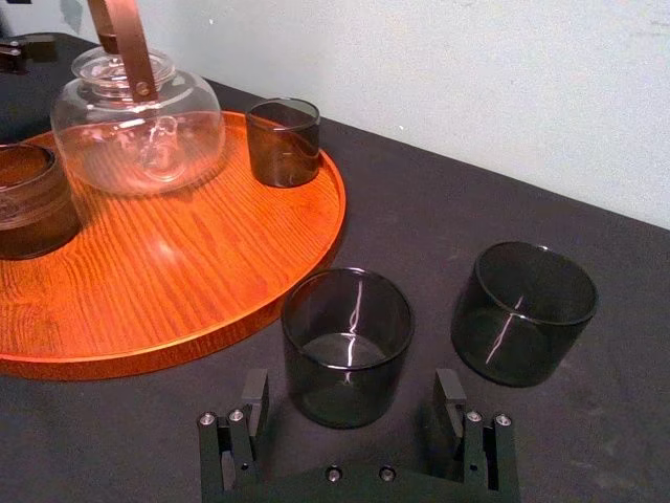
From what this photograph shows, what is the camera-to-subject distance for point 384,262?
315mm

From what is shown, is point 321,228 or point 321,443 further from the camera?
point 321,228

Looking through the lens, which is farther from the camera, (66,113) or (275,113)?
(275,113)

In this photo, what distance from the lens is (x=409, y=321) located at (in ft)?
0.664

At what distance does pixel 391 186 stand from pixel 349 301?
0.608 ft

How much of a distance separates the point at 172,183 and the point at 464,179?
27.4 cm

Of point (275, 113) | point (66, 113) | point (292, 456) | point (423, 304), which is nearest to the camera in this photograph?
point (292, 456)

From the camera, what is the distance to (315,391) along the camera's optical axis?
0.197m

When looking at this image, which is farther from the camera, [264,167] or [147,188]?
[264,167]

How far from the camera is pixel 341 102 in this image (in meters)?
0.498

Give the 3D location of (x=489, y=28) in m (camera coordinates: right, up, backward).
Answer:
(0.137, 0.207, -0.369)

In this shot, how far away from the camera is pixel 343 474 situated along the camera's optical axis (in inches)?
4.92

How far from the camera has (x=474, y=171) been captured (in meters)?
0.424

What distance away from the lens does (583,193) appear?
1.306 ft

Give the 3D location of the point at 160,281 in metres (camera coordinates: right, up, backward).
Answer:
(-0.123, -0.016, -0.285)

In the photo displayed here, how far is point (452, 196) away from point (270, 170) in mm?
170

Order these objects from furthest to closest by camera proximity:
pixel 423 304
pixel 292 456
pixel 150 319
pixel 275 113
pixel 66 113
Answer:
pixel 275 113
pixel 66 113
pixel 423 304
pixel 150 319
pixel 292 456

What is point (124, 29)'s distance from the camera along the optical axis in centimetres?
27.5

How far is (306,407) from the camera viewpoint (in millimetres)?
212

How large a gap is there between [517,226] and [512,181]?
0.077m

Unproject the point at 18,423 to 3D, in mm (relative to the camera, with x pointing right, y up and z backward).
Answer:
(-165, -86, -212)

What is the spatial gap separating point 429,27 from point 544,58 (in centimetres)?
11.1

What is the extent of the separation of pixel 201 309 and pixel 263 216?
10.7 centimetres
